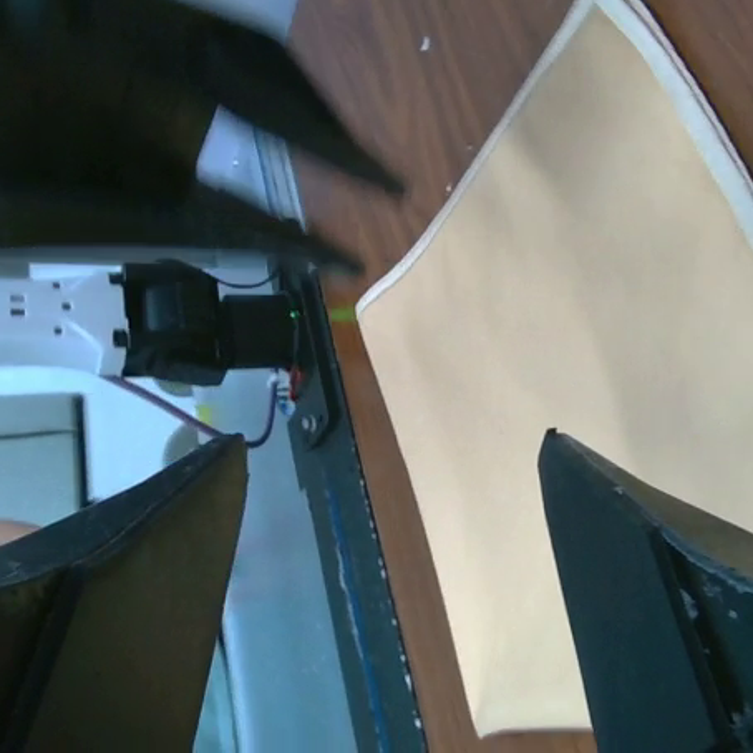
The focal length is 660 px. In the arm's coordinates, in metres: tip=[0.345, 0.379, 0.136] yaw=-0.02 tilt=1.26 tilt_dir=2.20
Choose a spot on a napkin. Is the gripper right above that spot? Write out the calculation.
Napkin: pixel (634, 388)
Where the gripper would land: (722, 419)
Offset right in the picture ≈ -0.036 m
Offset up in the picture ≈ 0.008 m
Picture right, in the arm's axes = (cos(yaw), sin(yaw)) = (cos(-0.02), sin(-0.02)) = (1.000, -0.020)
Picture up, in the arm's axes = (-sin(yaw), cos(yaw)) = (0.020, 1.000)
Move = offset right × picture right + offset up × picture up = -0.036 × (1.000, -0.020) + 0.008 × (0.020, 1.000) = (-0.036, 0.009) m
New position = tip + move = (0.345, 0.379) + (-0.036, 0.009) = (0.309, 0.388) m
Distance to move = √((-0.036)² + 0.009²) = 0.037 m
Lined up (within 0.02 m)? 0.037 ≥ 0.02, so no
